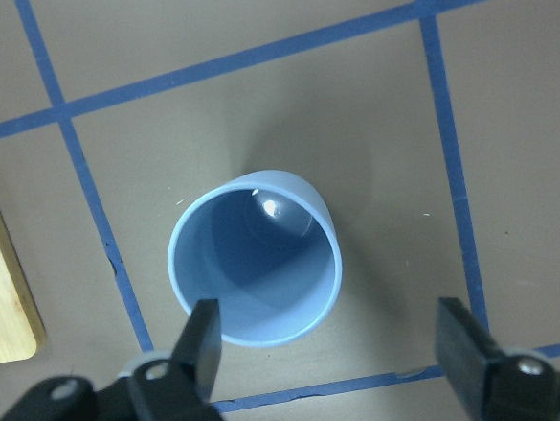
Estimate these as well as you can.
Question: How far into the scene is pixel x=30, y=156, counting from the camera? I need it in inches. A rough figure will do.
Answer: 12 in.

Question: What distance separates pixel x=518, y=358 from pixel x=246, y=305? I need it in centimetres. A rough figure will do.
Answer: 15 cm.

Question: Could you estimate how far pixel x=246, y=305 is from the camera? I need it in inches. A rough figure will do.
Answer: 9 in.

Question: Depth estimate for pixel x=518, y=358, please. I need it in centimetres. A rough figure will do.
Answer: 11 cm.

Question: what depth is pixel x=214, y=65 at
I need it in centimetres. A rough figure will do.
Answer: 28 cm.

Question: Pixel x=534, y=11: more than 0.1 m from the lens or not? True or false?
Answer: True.

